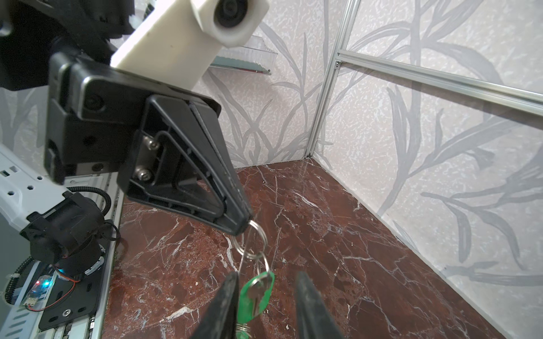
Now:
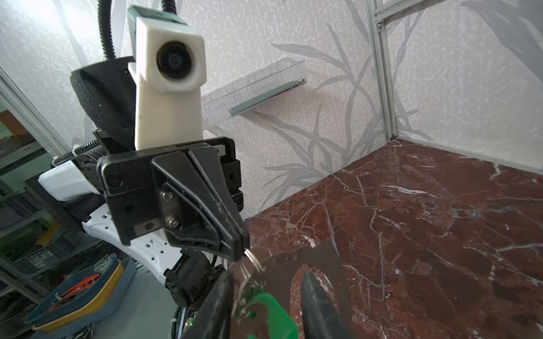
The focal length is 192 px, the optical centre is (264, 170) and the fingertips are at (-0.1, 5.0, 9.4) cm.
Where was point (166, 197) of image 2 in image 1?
[150, 145]
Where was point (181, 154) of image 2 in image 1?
[185, 104]
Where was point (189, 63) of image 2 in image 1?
[241, 17]
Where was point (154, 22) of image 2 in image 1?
out of view
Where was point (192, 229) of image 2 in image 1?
[166, 188]
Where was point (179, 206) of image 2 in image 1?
[161, 159]
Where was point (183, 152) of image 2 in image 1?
[185, 102]
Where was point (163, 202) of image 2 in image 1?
[143, 150]
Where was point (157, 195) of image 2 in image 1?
[136, 138]
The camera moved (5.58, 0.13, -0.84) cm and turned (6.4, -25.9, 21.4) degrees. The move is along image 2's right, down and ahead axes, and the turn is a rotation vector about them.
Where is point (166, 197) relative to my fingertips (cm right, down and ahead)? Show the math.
Same point in image 1: (150, 145)
Lens distortion: small
With the camera's turn undone = (150, 145) rotated by (-6.4, 25.9, -21.4) degrees = (249, 191)
Parallax in x = 249 - 166 = 83 px
Pixels from centre = 249 - 264 = -15 px
Depth = (focal length · move right - pixels from centre · move ahead) / parallax = (192 · 5.58 - (-15) · (-0.84)) / 83 = (1071.36 - 12.6) / 83 = 1058.76 / 83 = 12.8 cm
Right of the camera = (x - centre x) · depth / focal length = (166 - 264) · 12.8 / 192 = -6.5 cm
Down from the camera = (y - centre y) · depth / focal length = (197 - 170) · 12.8 / 192 = 1.8 cm
From the fingertips = (right, down, depth) - fingertips = (-6.5, 1.8, 12.8) - (-0.1, 5.0, 9.4) = (-6.4, -3.2, 3.4) cm
Is that point where the fingertips would close? no
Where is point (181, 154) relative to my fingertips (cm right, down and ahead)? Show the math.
Same point in image 1: (185, 104)
Lens distortion: small
With the camera's turn undone = (185, 104) rotated by (-6.4, 25.9, -21.4) degrees = (262, 146)
Parallax in x = 262 - 181 = 81 px
Pixels from centre = 262 - 264 = -2 px
Depth = (focal length · move right - pixels from centre · move ahead) / parallax = (192 · 5.58 - (-2) · (-0.84)) / 81 = (1071.36 - 1.68) / 81 = 1069.68 / 81 = 13.2 cm
Right of the camera = (x - centre x) · depth / focal length = (181 - 264) · 13.2 / 192 = -5.7 cm
Down from the camera = (y - centre y) · depth / focal length = (154 - 170) · 13.2 / 192 = -1.1 cm
From the fingertips = (right, down, depth) - fingertips = (-5.7, -1.1, 13.2) - (-0.1, 5.0, 9.4) = (-5.6, -6.1, 3.8) cm
Is that point where the fingertips would close? no
